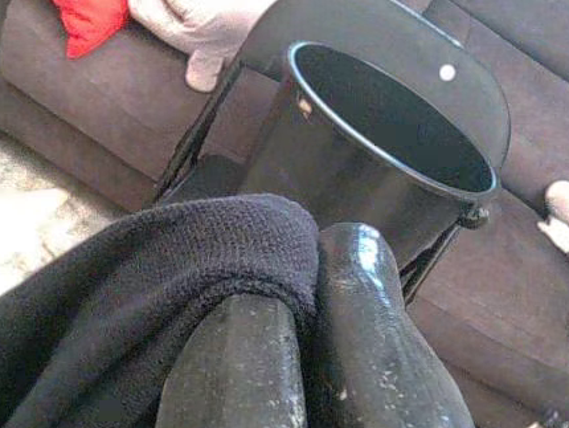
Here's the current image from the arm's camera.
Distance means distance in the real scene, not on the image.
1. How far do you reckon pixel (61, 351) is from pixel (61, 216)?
About 1096 millimeters, straight-line.
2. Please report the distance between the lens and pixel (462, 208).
Looks like 589 millimeters.
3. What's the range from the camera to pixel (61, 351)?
Around 93 millimeters.
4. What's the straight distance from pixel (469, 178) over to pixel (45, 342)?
Roughly 656 millimeters in a straight line.
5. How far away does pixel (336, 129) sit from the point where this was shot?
Maybe 553 millimeters.
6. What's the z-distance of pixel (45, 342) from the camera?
It's 99 millimeters away.
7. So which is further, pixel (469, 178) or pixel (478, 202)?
Pixel (469, 178), I'd say.
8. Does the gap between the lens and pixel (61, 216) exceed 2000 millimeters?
no
